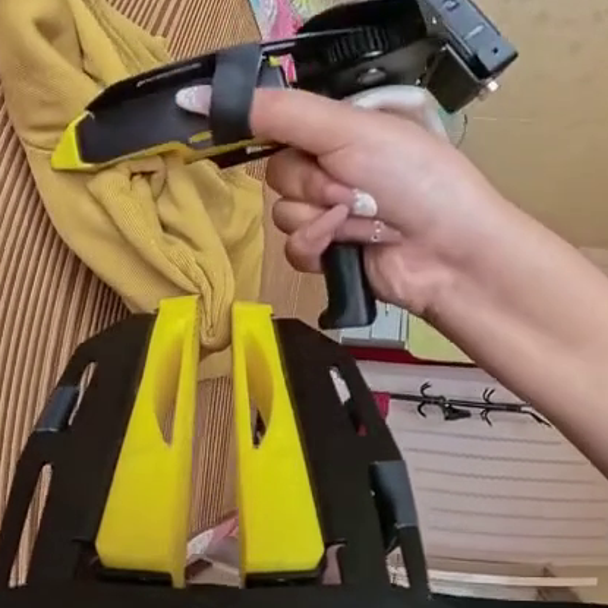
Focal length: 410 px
Less than 30cm from the camera: is that where the point at 25,78 is? (yes/no)

Yes.

The point at 24,69 vs the point at 487,475: is the first one farther from the camera? (yes/no)

No.

Checking: how far is the point at 529,582 from the point at 219,428? Reply in plain English.

The straight-line distance between the point at 529,582 and the point at 219,428 is 235cm.

How far is the point at 529,582 from where the picture was taken? Reply in plain English.

The camera sees the point at 529,582 at a depth of 186cm.

How far is the point at 207,485 from me, looking through this camera? Reply in plain English.

The z-distance from the camera to the point at 207,485 is 56cm.

Find the distance between the point at 498,10 and the camera. Reply in plain English.

The point at 498,10 has a depth from the camera of 123cm.

